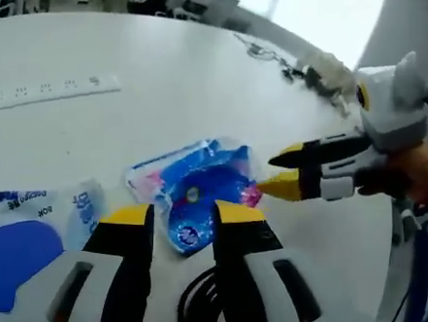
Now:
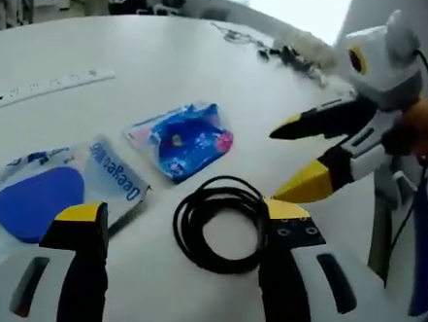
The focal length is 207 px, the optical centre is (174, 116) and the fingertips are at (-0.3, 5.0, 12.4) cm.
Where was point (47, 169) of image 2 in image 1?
[16, 221]
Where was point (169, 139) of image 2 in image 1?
[183, 195]
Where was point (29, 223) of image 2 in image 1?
out of view
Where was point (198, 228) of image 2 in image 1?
[209, 320]
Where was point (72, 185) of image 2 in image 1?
[46, 246]
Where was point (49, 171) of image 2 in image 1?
[20, 224]
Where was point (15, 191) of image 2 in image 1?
out of view
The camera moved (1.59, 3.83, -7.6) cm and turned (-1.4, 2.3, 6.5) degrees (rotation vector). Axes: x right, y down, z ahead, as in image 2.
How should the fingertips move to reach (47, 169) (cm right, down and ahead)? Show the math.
Same point in image 1: (16, 221)
Lens distortion: too large to triangulate
Depth ~ 19.3 cm
Right of the camera ~ -14.3 cm
Down from the camera ~ 6.0 cm
From the fingertips = (right, down, depth) - fingertips = (-14.3, 6.0, 19.3) - (-0.3, 5.0, 12.4) = (-14.0, 1.0, 6.9) cm
Between the fingers? no
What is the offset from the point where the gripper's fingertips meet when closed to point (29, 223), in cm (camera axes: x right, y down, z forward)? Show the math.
Same point in image 1: out of view, so can't triangulate
Depth ~ 13.5 cm
Right of the camera ~ -13.4 cm
Down from the camera ~ 9.8 cm
From the fingertips = (right, down, depth) - fingertips = (-13.4, 9.8, 13.5) - (-0.3, 5.0, 12.4) = (-13.1, 4.8, 1.1) cm
Between the fingers? no
